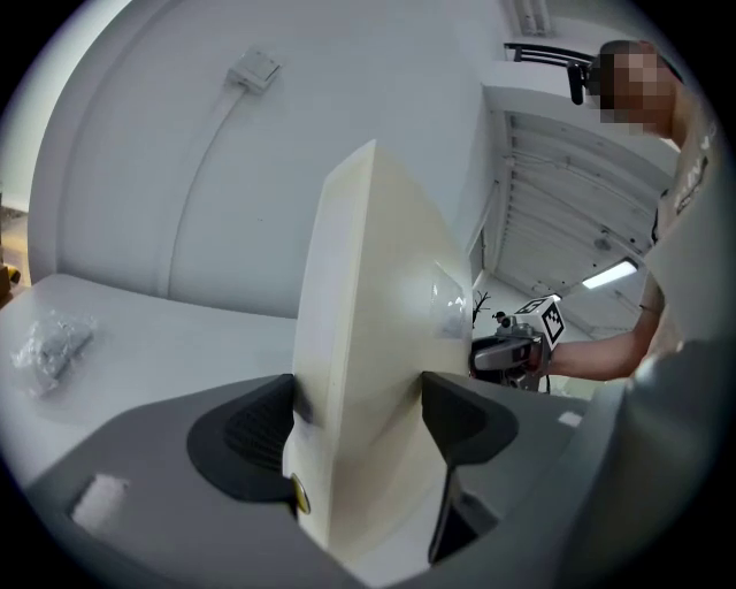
Input: At which pixel can you see a panel, and how far away, in metres?
Output: column 374, row 300, 0.074 m
Input: How far away from the viewer does the spot at column 506, row 264 sit? Tell me briefly.
Output: 3.715 m from the camera.
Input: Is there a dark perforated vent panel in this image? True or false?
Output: false
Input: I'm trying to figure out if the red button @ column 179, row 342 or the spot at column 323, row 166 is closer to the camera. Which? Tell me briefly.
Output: I can't spot any red button.
Input: What's the depth to the spot at column 368, row 321? Tell me briefly.
Output: Depth: 0.071 m.
